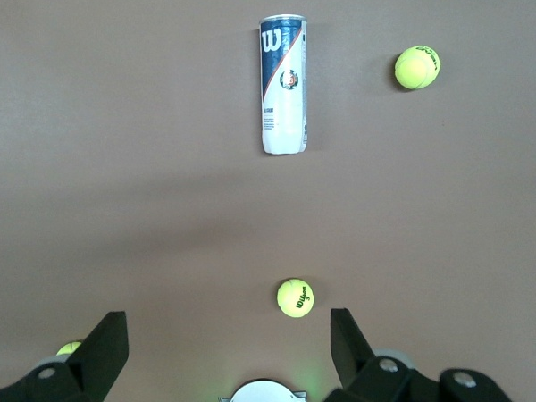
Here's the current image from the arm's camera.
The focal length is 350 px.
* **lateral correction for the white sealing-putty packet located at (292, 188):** no white sealing-putty packet visible
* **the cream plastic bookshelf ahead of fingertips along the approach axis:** no cream plastic bookshelf visible
